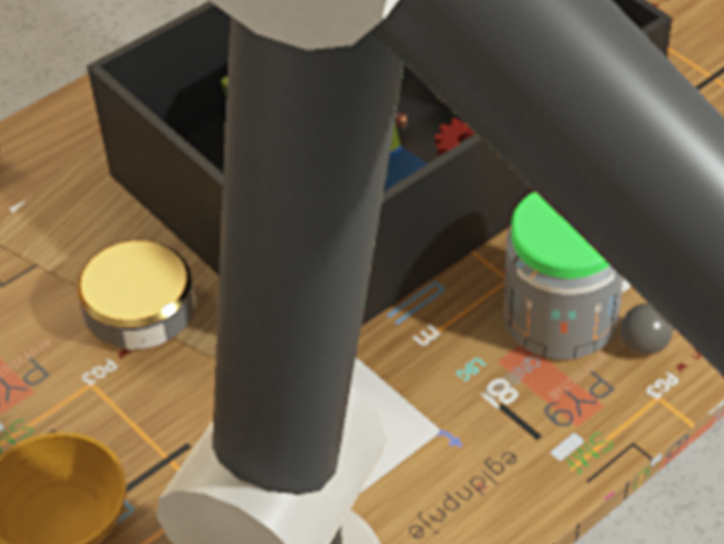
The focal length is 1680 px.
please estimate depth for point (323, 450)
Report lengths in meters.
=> 0.95 meters
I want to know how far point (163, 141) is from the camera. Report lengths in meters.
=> 1.27 meters
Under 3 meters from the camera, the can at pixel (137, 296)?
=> yes
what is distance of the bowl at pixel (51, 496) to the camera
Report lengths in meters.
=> 1.20 meters
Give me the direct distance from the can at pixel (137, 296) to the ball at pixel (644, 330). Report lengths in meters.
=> 0.38 meters
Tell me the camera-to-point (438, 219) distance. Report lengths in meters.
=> 1.27 meters
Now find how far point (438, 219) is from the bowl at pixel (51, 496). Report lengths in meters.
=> 0.35 meters
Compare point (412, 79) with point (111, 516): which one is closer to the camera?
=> point (111, 516)
